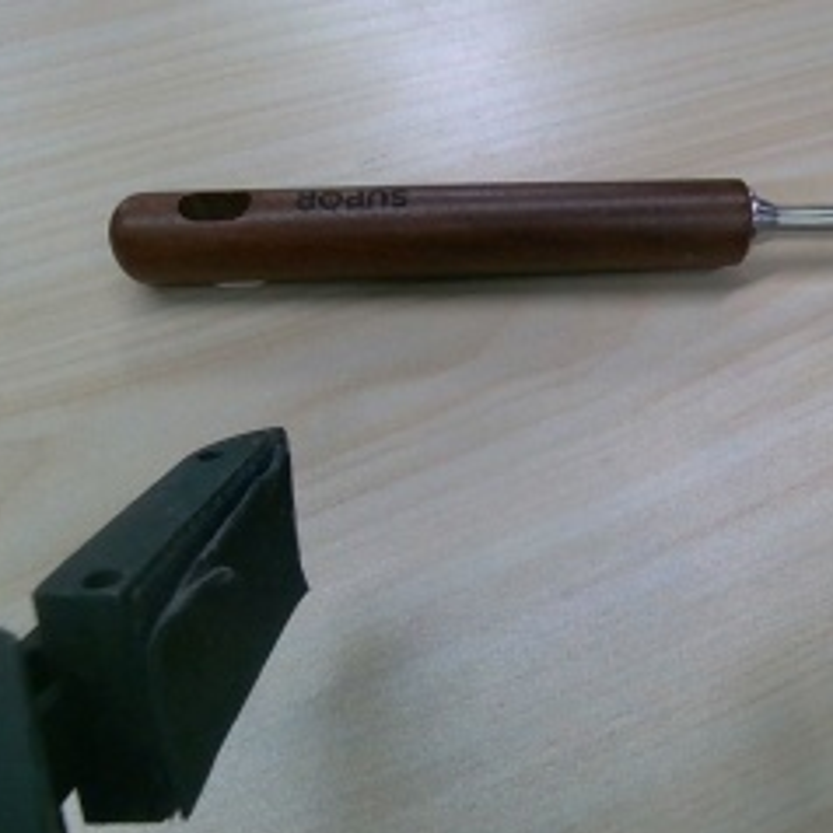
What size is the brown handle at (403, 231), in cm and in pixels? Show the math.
True size ≈ 12.6 cm
Endpoints: (113, 241), (750, 221)
Size in pixels = sqrt((750 - 113)^2 + (241 - 221)^2) = 637 px
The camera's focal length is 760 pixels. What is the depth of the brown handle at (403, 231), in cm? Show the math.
Depth = focal length * true size / size in pixels = 760 * 12.6 / 637 = 15.0 cm
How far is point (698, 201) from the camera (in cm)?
15.1
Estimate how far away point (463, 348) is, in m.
0.16
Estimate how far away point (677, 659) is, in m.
0.13
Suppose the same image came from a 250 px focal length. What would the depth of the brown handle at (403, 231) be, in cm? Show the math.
Depth = focal length * true size / size in pixels = 250 * 12.6 / 637 = 4.9 cm
